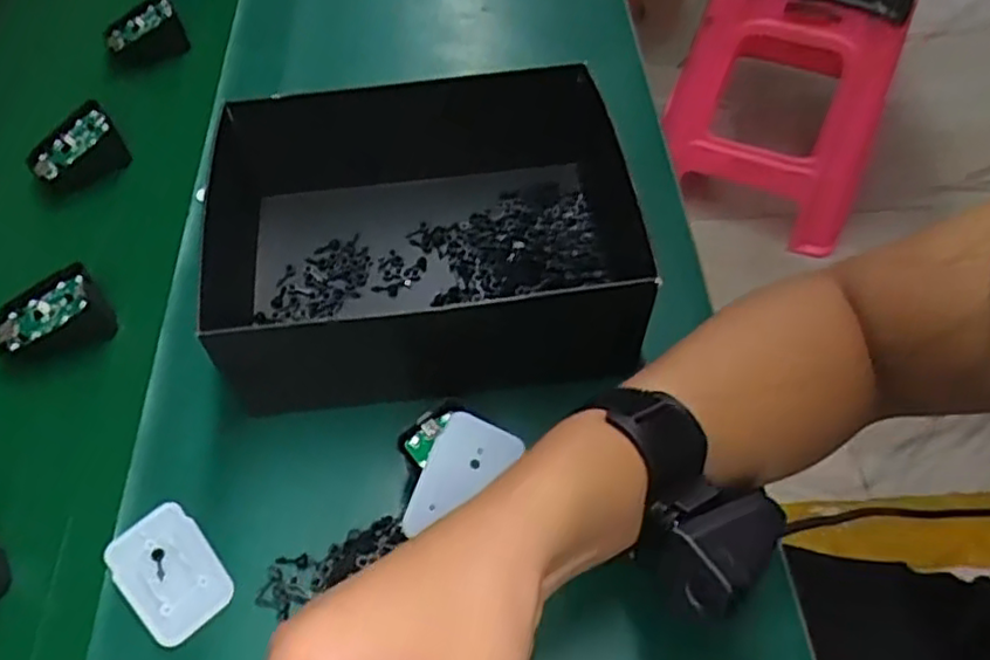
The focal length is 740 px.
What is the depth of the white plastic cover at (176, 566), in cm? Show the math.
Opposite edges: (133, 524), (205, 625)
Physical span: about 6.3 cm
Span in pixels = sqrt((205 - 133)^2 + (625 - 524)^2) = 124 px
Depth = focal length * physical span / span in pixels = 740 * 6.3 / 124 = 37.6 cm
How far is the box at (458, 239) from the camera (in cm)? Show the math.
Opposite edges: (200, 253), (654, 253)
Physical span: about 27.6 cm
Span in pixels = 654 - 200 = 454 px
Depth = focal length * physical span / span in pixels = 740 * 27.6 / 454 = 45.0 cm
